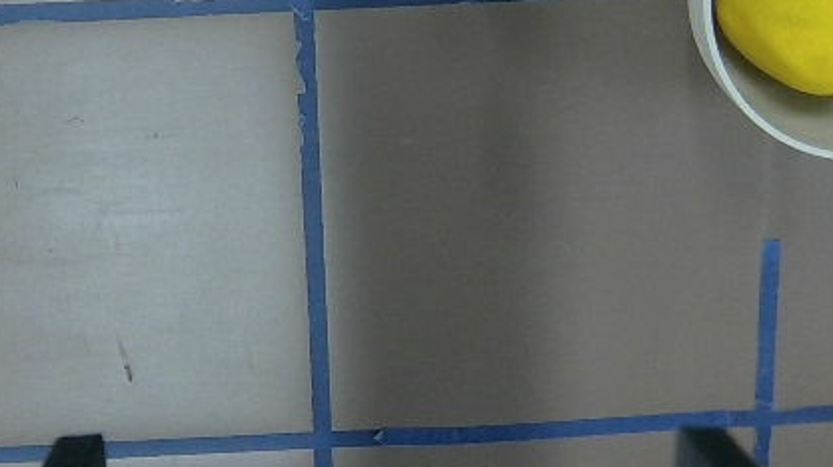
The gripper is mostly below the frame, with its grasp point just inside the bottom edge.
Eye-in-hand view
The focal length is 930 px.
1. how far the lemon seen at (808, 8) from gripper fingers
0.334 m
